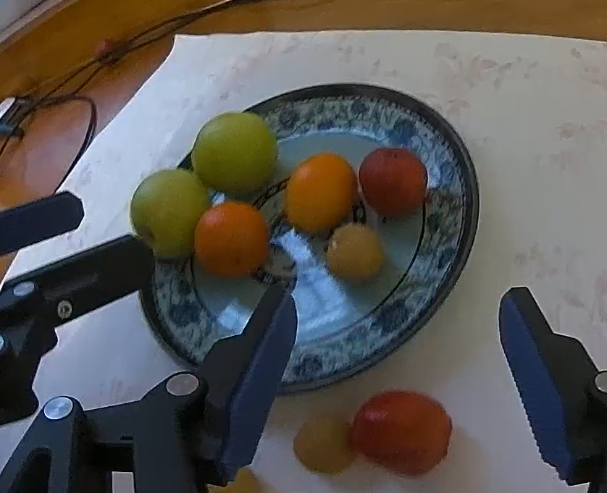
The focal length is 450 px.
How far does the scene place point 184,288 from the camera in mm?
222

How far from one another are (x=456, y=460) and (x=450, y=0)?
328mm

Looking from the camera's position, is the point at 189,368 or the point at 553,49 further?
the point at 553,49

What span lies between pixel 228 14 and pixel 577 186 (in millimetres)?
389

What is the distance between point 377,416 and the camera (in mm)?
140

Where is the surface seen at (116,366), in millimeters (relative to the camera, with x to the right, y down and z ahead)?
(-102, 66, 222)

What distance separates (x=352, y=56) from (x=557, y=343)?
269mm

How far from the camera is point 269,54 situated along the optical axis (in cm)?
33.4

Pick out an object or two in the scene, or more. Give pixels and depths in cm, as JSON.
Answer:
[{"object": "red fruit", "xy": [392, 182], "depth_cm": 18.5}]

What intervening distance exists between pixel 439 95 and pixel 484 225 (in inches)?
3.79

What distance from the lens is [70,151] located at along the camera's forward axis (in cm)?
38.4

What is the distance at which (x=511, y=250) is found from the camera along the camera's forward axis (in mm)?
177

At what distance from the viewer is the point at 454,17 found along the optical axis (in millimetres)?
292

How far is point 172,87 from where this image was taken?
1.162 ft

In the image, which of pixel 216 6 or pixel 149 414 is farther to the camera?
pixel 216 6

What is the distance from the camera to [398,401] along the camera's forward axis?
0.140 meters

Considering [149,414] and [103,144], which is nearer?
[149,414]

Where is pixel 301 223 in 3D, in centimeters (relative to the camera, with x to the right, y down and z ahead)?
(-0.1, -1.0, 19.8)
